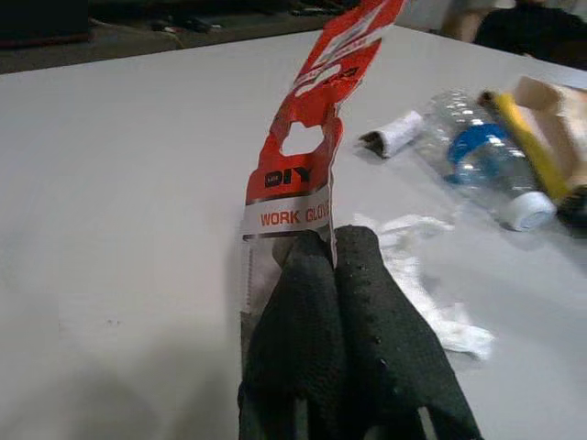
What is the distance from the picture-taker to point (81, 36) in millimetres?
816

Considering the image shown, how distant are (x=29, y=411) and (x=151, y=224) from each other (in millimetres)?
117

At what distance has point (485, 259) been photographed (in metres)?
0.25

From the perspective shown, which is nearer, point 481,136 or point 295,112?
point 295,112

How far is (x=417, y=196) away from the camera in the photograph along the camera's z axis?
30.7 cm

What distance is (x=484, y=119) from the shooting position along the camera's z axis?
32.5cm

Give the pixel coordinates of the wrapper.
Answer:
(309, 137)

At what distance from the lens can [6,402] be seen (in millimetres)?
145

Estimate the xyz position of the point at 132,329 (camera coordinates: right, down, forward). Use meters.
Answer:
(-0.080, 0.053, 0.176)

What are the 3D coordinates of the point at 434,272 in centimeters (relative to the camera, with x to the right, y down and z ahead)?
(8.6, 3.4, 23.5)

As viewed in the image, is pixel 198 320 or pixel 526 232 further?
pixel 526 232

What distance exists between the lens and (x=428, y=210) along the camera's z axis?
0.29m

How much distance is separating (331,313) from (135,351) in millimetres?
139

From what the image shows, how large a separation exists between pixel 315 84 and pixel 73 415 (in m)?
0.15

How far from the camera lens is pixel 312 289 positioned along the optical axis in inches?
2.62

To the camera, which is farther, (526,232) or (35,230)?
(526,232)

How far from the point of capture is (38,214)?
0.23 m

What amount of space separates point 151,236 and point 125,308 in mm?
55
